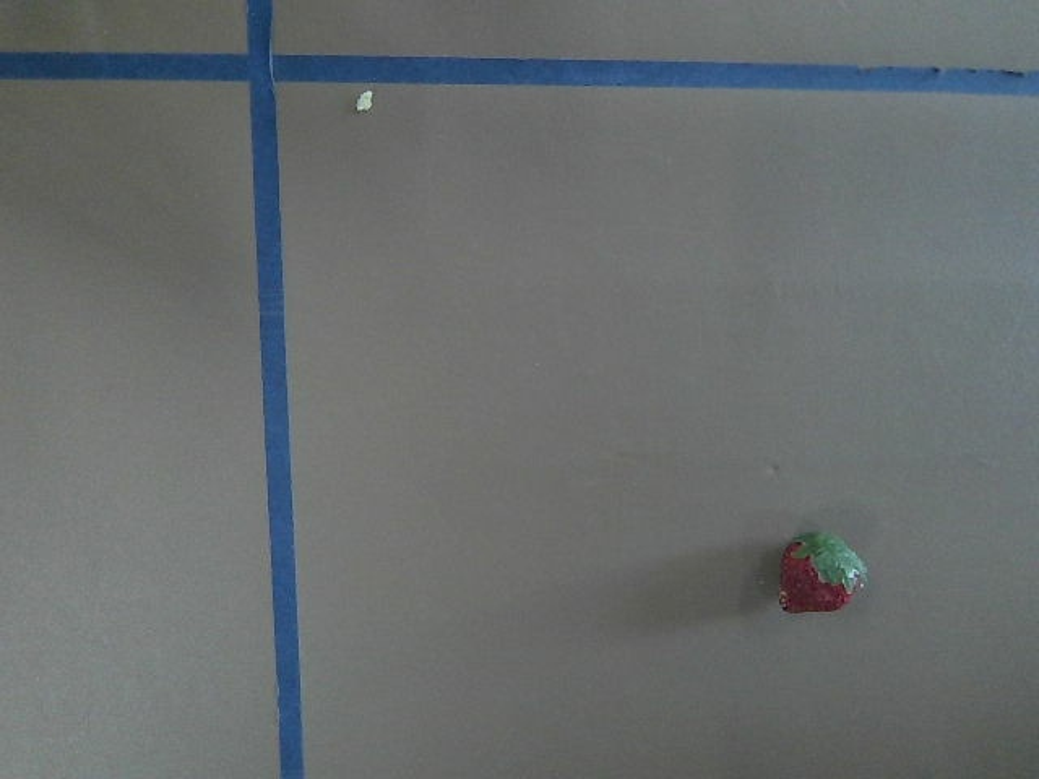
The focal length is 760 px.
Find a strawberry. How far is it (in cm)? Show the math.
Position in the image: (820, 572)
Edge pixels: (781, 572), (866, 572)
Size in pixels = 866 - 781 = 85 px
Actual size ≈ 3.3 cm
Distance from the camera = focal length · actual size / size in pixels = 760 · 3.3 / 85 = 29.5 cm
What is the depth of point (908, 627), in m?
0.332
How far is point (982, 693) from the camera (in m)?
0.339
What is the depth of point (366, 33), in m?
0.284
